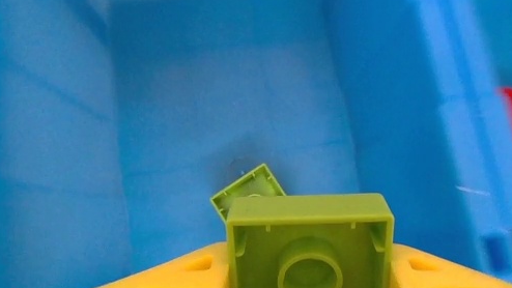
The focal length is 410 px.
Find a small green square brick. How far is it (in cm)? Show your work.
Location: (308, 255)
Edges: (231, 277), (388, 277)
Size in pixels = 388 − 231 = 157 px
True size ≈ 3.0 cm
Distance = focal length × true size / size in pixels = 410 × 3.0 / 157 = 7.8 cm
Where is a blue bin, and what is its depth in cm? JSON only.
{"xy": [193, 25], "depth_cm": 23.8}
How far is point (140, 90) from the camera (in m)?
0.226
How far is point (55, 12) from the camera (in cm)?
16.7
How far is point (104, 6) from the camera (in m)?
0.228
